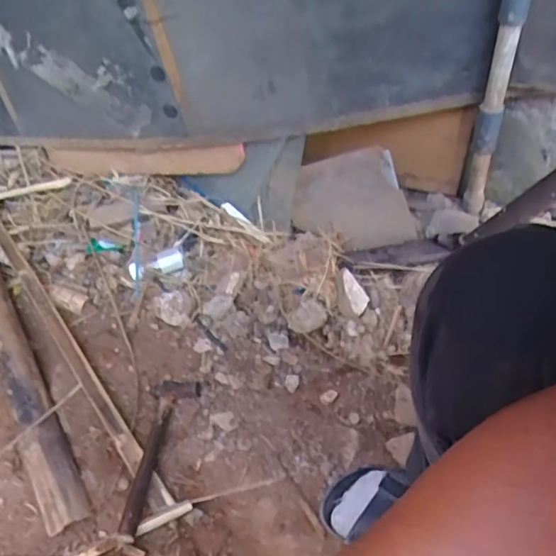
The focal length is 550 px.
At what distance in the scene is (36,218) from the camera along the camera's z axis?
3.457 ft

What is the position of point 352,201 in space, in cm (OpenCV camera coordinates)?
(12.3, -12.5, 90.5)

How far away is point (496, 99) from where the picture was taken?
0.77 meters

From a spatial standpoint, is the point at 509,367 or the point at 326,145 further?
the point at 326,145

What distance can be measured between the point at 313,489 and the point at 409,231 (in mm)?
463

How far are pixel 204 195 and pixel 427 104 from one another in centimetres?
44.6

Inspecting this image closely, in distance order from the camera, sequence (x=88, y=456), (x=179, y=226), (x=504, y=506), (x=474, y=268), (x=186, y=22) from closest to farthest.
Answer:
1. (x=504, y=506)
2. (x=474, y=268)
3. (x=88, y=456)
4. (x=186, y=22)
5. (x=179, y=226)

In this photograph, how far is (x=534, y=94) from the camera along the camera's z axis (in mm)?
776

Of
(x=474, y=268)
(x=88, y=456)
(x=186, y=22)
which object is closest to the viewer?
(x=474, y=268)

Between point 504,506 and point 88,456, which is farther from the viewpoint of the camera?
point 88,456

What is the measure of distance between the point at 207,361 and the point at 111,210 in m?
0.36

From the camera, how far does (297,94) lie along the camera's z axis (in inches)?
33.29

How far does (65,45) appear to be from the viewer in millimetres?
939

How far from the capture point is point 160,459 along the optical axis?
0.79m

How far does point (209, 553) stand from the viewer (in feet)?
2.27

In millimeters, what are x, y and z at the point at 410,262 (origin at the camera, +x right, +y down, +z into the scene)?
(217, -26, 901)

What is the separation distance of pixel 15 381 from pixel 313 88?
0.63 metres

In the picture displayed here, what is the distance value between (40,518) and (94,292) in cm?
37.3

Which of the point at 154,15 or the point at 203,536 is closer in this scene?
the point at 203,536

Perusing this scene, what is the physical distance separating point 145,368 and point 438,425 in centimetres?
58.9

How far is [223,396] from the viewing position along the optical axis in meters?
0.83

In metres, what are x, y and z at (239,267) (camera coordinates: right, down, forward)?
(-0.067, -0.018, 0.954)

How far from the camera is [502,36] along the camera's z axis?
71.2 centimetres
